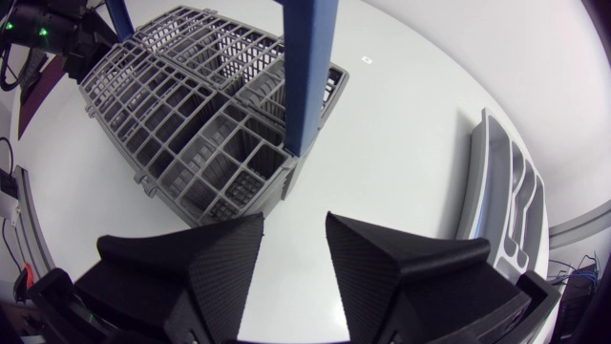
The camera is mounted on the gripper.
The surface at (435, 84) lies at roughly 13.9 inches from the camera.
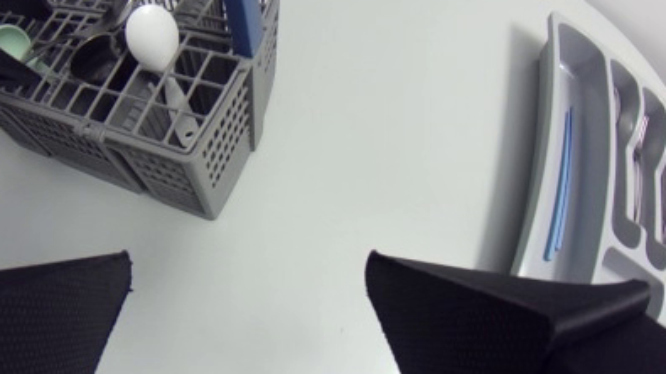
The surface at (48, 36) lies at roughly 7.2 inches from the camera.
